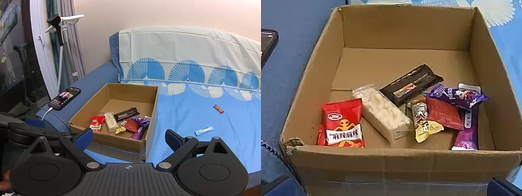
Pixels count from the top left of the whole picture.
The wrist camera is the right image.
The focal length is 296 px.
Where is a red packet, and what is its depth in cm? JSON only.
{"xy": [343, 128], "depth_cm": 44.2}
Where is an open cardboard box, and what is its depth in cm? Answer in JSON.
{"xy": [400, 163], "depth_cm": 31.9}
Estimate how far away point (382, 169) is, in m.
0.33
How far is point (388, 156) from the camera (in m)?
0.31
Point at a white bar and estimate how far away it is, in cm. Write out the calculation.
Location: (383, 111)
Edge pixels: (369, 122), (390, 101)
Size in pixels = sqrt((390 - 369)**2 + (122 - 101)**2) = 30 px
Real size ~ 4.6 cm
Distance = focal length * real size / size in pixels = 296 * 4.6 / 30 = 45.4 cm
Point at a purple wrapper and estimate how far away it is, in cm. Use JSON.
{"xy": [459, 96], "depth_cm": 45.4}
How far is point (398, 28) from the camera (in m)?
0.58
